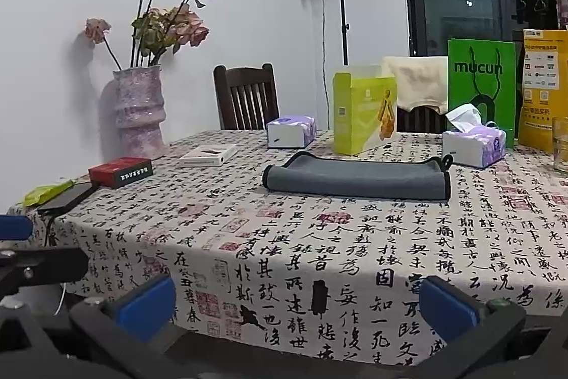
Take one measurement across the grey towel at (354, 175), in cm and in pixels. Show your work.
True span ≈ 28.9 cm
Opposite edges: (263, 173), (449, 178)
Apparent span = √((449 - 263)² + (178 - 173)²) = 186 px
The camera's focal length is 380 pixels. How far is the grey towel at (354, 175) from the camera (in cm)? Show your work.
Distance = focal length × true span / apparent span = 380 × 28.9 / 186 = 59.0 cm
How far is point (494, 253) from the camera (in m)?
0.365
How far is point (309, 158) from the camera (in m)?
0.746
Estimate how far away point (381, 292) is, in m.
0.356
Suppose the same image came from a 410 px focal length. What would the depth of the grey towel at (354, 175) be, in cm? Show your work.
Distance = focal length × true span / apparent span = 410 × 28.9 / 186 = 63.7 cm
